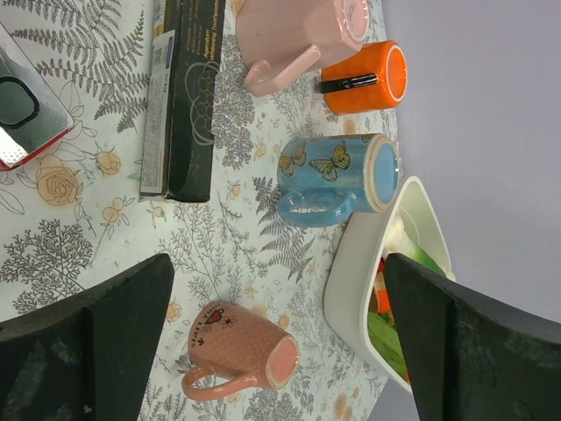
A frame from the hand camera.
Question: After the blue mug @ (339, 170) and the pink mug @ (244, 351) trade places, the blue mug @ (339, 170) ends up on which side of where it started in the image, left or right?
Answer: Left

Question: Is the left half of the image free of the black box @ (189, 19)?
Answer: No

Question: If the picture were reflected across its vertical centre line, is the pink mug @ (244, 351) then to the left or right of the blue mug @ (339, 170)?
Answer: Right

